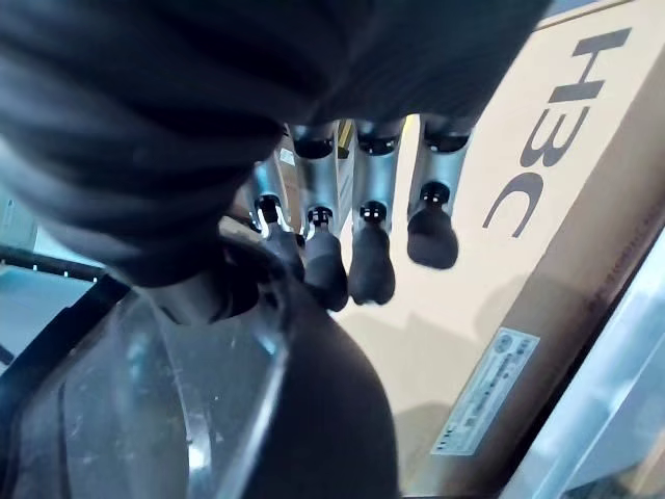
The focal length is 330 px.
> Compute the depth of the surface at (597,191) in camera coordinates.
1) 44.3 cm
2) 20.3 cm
2)
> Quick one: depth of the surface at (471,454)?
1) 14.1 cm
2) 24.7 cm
2)
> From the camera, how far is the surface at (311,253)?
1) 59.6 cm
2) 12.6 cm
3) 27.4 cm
2)
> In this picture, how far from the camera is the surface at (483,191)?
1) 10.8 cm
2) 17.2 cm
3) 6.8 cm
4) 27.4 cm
4)
